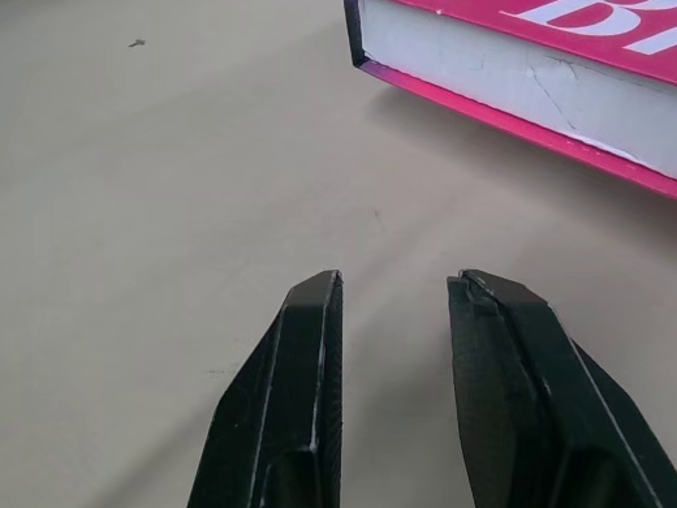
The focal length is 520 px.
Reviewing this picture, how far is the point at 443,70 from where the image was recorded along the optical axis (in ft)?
0.515

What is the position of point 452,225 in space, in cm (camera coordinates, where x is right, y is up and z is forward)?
(3.7, 0.9, 16.5)

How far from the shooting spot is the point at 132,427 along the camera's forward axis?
0.134 metres

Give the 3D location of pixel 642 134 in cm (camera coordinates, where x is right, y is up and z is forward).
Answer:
(7.7, 3.0, 12.7)

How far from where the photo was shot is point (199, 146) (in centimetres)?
20.4

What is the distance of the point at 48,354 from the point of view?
151 millimetres

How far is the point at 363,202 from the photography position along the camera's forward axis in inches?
6.91

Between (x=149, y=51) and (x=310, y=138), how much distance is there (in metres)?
0.117

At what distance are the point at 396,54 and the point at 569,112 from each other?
5.9 cm

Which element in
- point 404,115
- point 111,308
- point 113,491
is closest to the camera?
point 113,491

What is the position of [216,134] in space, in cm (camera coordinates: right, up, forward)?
(-4.9, 4.8, 20.8)

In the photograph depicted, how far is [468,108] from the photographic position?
0.513 ft

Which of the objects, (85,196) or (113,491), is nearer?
(113,491)

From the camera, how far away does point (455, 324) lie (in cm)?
9.0

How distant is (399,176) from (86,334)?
0.369 ft

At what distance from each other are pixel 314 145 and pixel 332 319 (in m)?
0.130

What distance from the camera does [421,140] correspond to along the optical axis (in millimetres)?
193

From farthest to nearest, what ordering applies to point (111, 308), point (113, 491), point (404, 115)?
1. point (404, 115)
2. point (111, 308)
3. point (113, 491)

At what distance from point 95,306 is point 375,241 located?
89 millimetres

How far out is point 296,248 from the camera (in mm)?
166

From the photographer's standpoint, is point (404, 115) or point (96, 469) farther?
point (404, 115)

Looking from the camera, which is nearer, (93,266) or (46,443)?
(46,443)
